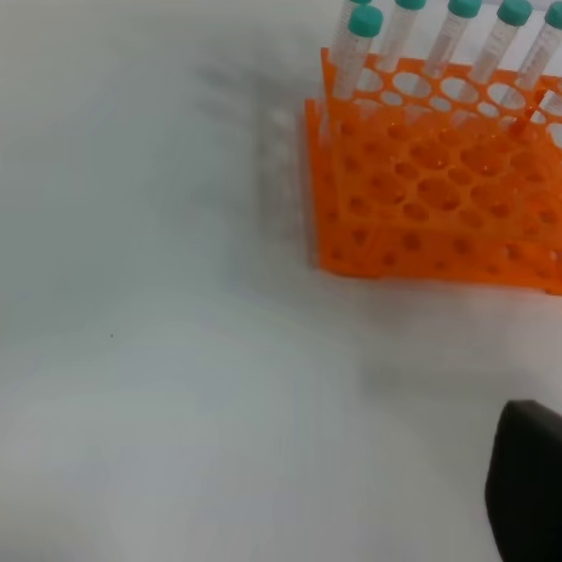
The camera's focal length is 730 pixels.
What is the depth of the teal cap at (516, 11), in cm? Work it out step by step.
Actual span: about 2.1 cm
Edge pixels: (500, 3), (529, 18)
Span in pixels = sqrt((529 - 500)^2 + (18 - 3)^2) = 33 px
Distance from the camera = focal length * actual span / span in pixels = 730 * 2.1 / 33 = 46.5 cm
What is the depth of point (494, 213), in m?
0.50
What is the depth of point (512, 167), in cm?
53.3
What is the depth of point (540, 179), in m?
0.52
